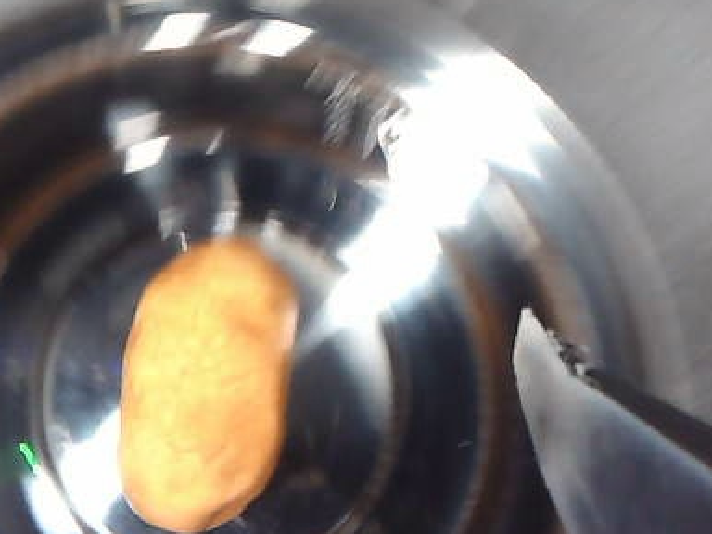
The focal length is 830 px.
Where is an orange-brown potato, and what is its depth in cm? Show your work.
Position in the image: (204, 382)
Endpoints: (121, 377), (289, 393)
Size in the image = √((289 - 121)² + (393 - 377)²) = 169 px
Physical size ≈ 5.1 cm
Distance = focal length · physical size / size in the image = 830 · 5.1 / 169 = 25.0 cm
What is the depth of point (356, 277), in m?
0.316
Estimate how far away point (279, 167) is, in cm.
29.7
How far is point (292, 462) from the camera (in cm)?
30.4
